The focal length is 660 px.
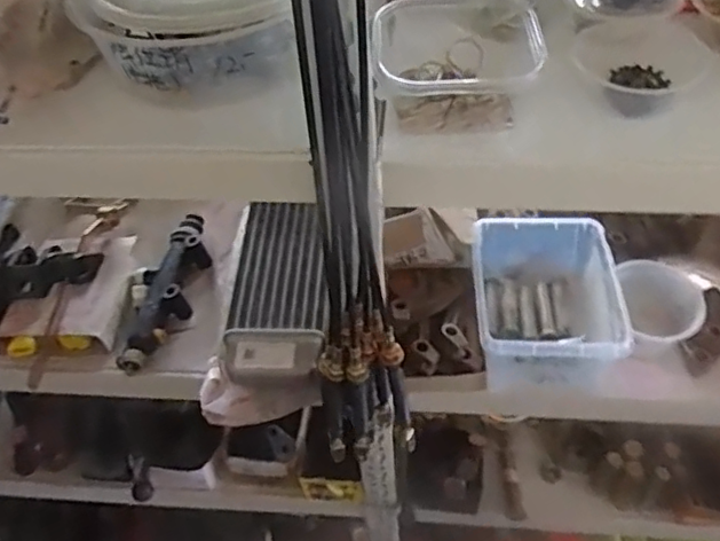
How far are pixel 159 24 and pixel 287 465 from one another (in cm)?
73.4

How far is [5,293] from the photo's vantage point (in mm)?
886

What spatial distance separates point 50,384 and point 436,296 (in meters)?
0.50

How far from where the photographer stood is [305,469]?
107.0 centimetres

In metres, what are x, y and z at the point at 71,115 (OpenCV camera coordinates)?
(-0.266, -0.144, 0.609)

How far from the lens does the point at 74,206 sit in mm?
1009

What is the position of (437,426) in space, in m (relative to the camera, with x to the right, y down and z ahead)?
(0.125, 0.247, 1.077)

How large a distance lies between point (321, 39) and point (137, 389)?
577 mm

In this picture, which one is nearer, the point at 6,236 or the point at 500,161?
the point at 500,161

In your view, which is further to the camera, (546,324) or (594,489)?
(594,489)

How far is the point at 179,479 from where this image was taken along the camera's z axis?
1103 mm

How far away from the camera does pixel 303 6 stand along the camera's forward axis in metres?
0.43

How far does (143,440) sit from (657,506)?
827 mm

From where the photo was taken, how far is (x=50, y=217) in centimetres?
102.1

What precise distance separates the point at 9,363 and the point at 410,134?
0.61 metres

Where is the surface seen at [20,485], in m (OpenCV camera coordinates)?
(-0.566, 0.355, 1.145)

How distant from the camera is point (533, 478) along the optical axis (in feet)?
3.60

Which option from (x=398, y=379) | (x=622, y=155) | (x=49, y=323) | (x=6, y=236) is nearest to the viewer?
(x=622, y=155)

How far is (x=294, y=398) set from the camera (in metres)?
0.78

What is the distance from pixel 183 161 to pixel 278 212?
0.949 feet

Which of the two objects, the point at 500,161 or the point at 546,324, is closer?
the point at 500,161

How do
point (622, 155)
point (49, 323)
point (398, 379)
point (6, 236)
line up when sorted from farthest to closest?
1. point (6, 236)
2. point (49, 323)
3. point (398, 379)
4. point (622, 155)

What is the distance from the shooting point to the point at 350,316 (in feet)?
2.20
